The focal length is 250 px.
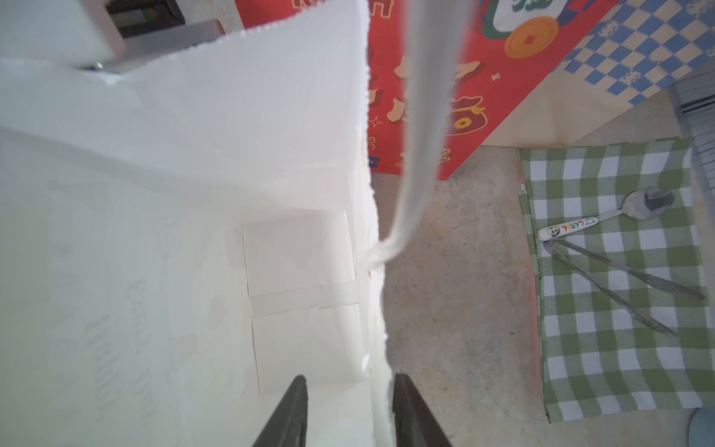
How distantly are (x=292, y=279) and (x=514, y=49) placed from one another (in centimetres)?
27.7

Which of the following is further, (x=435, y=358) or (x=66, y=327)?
(x=435, y=358)

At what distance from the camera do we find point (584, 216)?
330mm

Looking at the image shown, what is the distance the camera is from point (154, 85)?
8.9 cm

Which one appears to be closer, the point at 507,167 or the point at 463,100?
the point at 463,100

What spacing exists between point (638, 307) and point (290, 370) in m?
0.441

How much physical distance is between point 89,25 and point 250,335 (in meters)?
0.267

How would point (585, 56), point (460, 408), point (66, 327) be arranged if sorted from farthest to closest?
point (460, 408) → point (585, 56) → point (66, 327)

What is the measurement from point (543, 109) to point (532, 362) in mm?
283

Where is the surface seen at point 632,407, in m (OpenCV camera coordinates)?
(0.338, 0.190, 0.300)

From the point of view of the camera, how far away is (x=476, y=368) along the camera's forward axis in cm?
31.8

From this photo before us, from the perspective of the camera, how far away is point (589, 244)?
0.325 meters

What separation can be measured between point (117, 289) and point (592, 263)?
1.561 ft

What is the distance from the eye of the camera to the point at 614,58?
21.5 centimetres

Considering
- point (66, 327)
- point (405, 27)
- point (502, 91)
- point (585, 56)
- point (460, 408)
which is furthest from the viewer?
point (460, 408)

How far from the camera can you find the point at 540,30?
13.8 centimetres

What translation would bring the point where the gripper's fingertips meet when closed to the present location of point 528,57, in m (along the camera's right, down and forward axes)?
(0.108, -0.155, 0.059)

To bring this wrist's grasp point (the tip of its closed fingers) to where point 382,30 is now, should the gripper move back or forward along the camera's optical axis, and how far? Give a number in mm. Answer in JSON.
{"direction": "forward", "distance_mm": 55}

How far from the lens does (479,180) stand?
0.337 m

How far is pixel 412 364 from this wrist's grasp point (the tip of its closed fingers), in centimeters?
25.5

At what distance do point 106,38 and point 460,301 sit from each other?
356 millimetres

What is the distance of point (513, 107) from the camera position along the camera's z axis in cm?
19.6

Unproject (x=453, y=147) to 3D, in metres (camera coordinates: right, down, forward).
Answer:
(0.103, -0.087, 0.257)

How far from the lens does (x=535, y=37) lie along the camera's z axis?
0.466 feet

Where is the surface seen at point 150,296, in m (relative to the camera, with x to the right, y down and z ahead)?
(-0.126, 0.034, 0.155)

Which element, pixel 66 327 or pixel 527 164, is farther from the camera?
pixel 527 164

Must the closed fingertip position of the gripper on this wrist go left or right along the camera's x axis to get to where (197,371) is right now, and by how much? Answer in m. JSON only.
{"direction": "left", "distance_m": 0.120}
